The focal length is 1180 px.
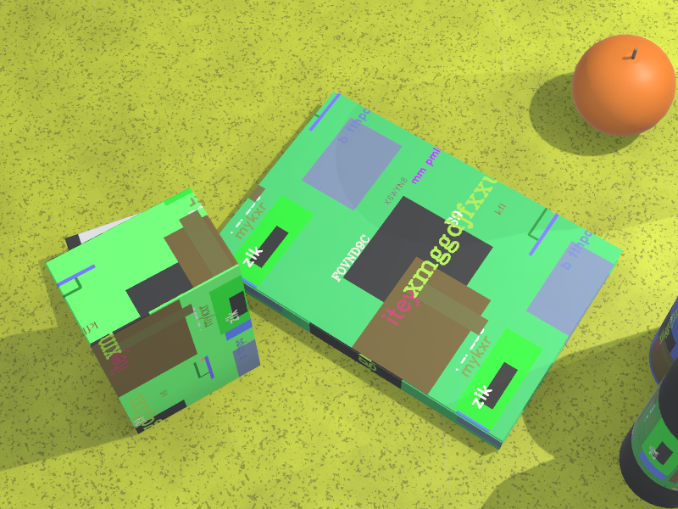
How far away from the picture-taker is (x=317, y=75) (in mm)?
914

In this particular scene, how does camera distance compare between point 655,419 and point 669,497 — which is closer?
point 655,419

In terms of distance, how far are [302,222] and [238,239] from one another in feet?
0.15

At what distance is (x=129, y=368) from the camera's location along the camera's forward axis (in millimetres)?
696

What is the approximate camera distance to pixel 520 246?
0.82 metres

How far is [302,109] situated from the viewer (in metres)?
0.90

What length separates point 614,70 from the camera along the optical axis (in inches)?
32.71

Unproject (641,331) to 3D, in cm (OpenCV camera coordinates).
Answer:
(20.9, 5.3, 81.3)

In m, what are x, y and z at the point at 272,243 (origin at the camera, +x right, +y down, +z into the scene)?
(-0.047, -0.008, 0.829)

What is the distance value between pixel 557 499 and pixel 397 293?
0.17 m

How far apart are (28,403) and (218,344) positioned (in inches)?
6.03

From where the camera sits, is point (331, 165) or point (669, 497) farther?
point (331, 165)

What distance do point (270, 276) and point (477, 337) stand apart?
0.15m

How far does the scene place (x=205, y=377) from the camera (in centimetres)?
77.0

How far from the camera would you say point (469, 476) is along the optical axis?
2.525 feet

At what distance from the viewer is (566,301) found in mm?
805

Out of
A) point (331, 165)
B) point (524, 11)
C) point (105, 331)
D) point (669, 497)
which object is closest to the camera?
point (105, 331)
